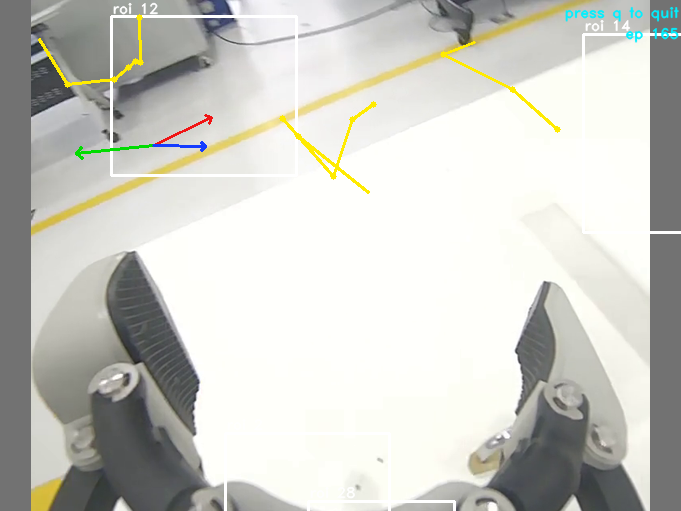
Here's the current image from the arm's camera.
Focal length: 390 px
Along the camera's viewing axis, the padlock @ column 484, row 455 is 0.24 meters out.
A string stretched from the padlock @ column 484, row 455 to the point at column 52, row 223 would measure 2.46 meters.
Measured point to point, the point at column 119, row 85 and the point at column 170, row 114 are 1.07 meters apart.
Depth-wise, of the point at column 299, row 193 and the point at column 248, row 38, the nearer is the point at column 299, row 193.
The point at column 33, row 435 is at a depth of 1.25 meters.
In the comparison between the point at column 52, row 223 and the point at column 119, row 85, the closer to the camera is the point at column 52, row 223.
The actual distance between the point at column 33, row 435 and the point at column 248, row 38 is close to 3.05 meters.
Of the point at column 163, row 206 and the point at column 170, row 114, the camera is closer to the point at column 163, row 206.
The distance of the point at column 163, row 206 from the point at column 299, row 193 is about 1.64 meters.
